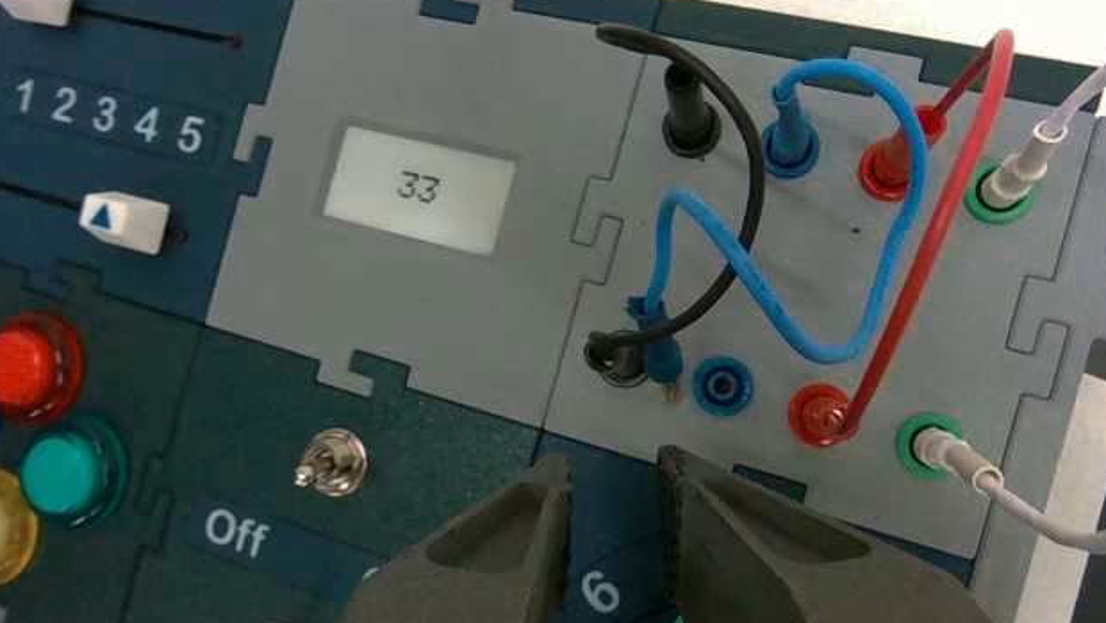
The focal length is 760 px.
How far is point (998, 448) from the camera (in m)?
0.164
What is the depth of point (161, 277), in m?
0.213
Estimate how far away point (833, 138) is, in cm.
17.6
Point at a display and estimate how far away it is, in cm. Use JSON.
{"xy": [420, 186], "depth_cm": 19.9}
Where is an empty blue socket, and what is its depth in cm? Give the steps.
Pixel: (725, 386)
Edges: (724, 356), (724, 416)
Span in pixels = 416 - 356 = 60 px
Actual span: about 1.4 cm
Depth = focal length * actual span / span in pixels = 760 * 1.4 / 60 = 17.7 cm
